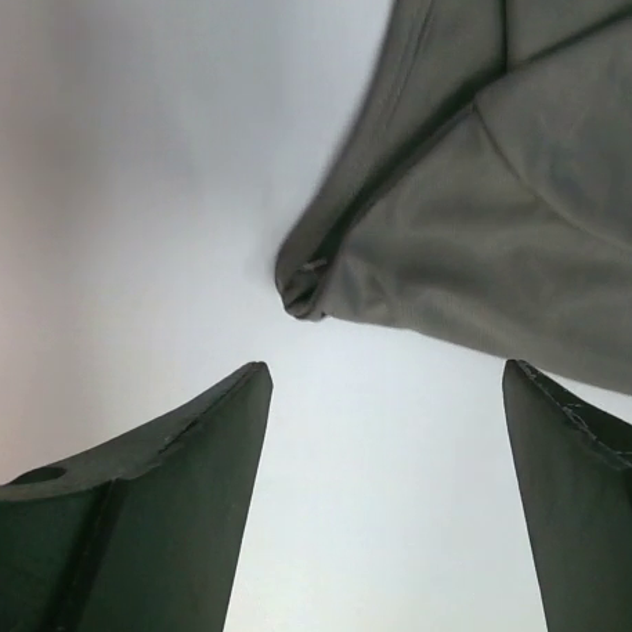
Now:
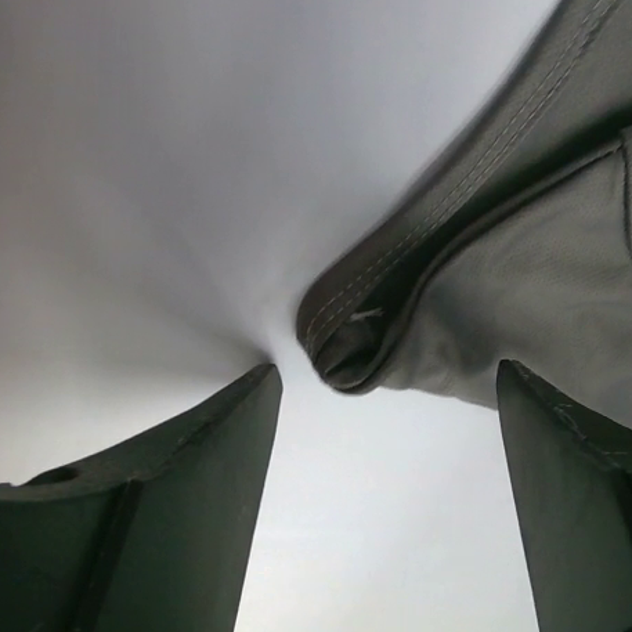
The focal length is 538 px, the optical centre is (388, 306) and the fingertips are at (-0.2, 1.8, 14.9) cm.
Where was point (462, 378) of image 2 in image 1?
[404, 308]
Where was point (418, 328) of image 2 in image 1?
[344, 270]
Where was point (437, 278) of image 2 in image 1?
[354, 233]
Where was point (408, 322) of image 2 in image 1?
[335, 267]
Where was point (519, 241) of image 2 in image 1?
[419, 193]
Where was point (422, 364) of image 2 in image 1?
[362, 298]
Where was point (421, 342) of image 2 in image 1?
[353, 281]
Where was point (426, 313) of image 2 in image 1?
[350, 259]
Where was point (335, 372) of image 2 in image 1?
[292, 305]
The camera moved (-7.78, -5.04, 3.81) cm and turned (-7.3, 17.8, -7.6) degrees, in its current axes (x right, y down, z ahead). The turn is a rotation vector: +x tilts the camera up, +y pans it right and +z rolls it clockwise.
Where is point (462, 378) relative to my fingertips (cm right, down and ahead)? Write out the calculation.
Same point in image 1: (404, 308)
Lens distortion: small
Without the rotation = (404, 308) rotated by (7.3, -17.8, 7.6) degrees = (237, 228)
Shift in x = 237 - 462 = -225 px
Pixels from centre = 237 - 388 = -151 px
Depth = (focal length * move right - pixels from centre * move ahead) / shift = (538 * (-7.78) - (-151) * 3.81) / (-225) = (-4185.64 - (-575.31)) / (-225) = -3610.33 / (-225) = 16.0 cm
Right of the camera = (x - centre x) * depth / focal length = (462 - 388) * 16.0 / 538 = 2.2 cm
Down from the camera = (y - centre y) * depth / focal length = (378 - 306) * 16.0 / 538 = 2.1 cm
From the fingertips = (right, down, depth) - fingertips = (2.2, 2.1, 16.0) - (-0.2, 1.8, 14.9) = (2.4, 0.3, 1.1) cm
Would the fingertips close on that exact spot? maybe
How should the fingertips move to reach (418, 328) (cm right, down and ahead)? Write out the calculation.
Same point in image 1: (344, 270)
Lens distortion: small
Without the rotation = (344, 270) rotated by (7.3, -17.8, 7.6) degrees = (174, 176)
Shift in x = 174 - 418 = -244 px
Pixels from centre = 174 - 388 = -214 px
Depth = (focal length * move right - pixels from centre * move ahead) / shift = (538 * (-7.78) - (-214) * 3.81) / (-244) = (-4185.64 - (-815.34)) / (-244) = -3370.3 / (-244) = 13.8 cm
Right of the camera = (x - centre x) * depth / focal length = (418 - 388) * 13.8 / 538 = 0.8 cm
Down from the camera = (y - centre y) * depth / focal length = (328 - 306) * 13.8 / 538 = 0.6 cm
From the fingertips = (right, down, depth) - fingertips = (0.8, 0.6, 13.8) - (-0.2, 1.8, 14.9) = (1.0, -1.2, -1.1) cm
Would the fingertips close on that exact spot? maybe
